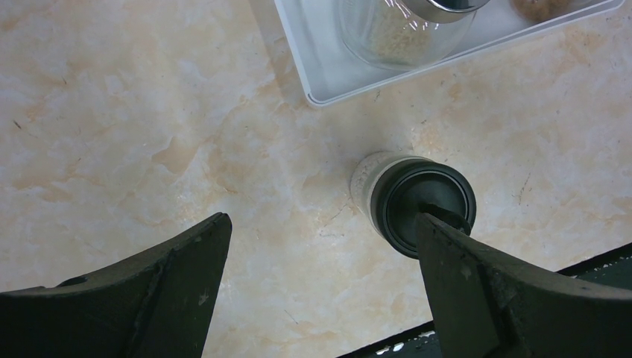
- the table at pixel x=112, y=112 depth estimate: 28.1 cm.
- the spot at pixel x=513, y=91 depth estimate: 30.1 cm.
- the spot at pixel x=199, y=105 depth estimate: 28.5 cm.
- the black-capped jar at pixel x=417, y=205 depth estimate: 19.5 cm.
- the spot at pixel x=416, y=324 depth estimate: 32.6 cm.
